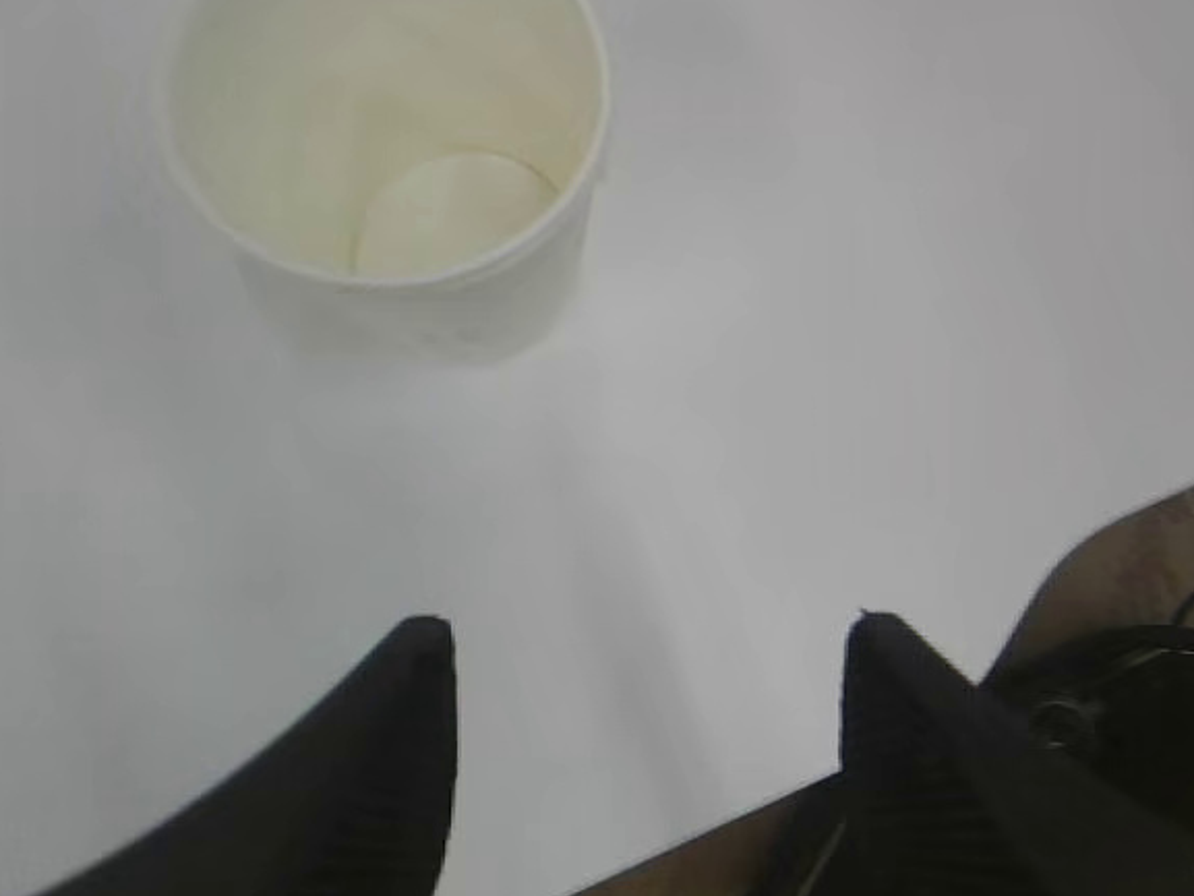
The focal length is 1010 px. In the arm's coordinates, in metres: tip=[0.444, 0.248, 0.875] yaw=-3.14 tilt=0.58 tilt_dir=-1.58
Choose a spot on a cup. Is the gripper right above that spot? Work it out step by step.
Cup: pixel (385, 127)
Going straight down, the gripper lands at: (637, 672)
Gap right in the picture ≈ -0.058 m
Gap up in the picture ≈ 0.117 m
Picture right, in the arm's axes = (cos(yaw), sin(yaw)) = (cos(-3.14), sin(-3.14)) = (-1.000, -0.002)
Picture up, in the arm's axes = (-sin(yaw), cos(yaw)) = (0.002, -1.000)
Move = gap right · picture right + gap up · picture up = -0.058 · (-1.000, -0.002) + 0.117 · (0.002, -1.000) = (0.058, -0.117) m
Target = tip + move = (0.444, 0.248) + (0.058, -0.117) = (0.502, 0.131) m
Distance to move = √(0.058² + (-0.117)²) = 0.131 m
Lined up (within 0.02 m)? 0.131 ≥ 0.02, so no
